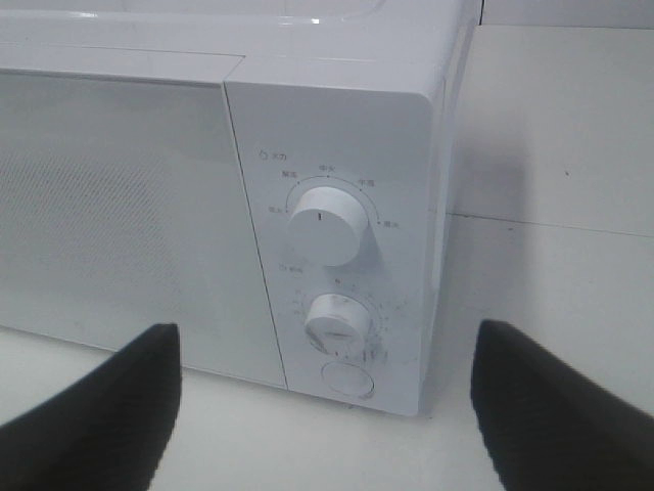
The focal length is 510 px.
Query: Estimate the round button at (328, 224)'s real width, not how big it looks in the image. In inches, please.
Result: Somewhere near 1.4 in.
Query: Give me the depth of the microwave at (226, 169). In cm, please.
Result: Approximately 25.7 cm.
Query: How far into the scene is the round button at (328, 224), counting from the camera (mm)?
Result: 240 mm, roughly.
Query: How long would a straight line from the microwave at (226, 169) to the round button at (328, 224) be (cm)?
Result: They're about 6.1 cm apart.
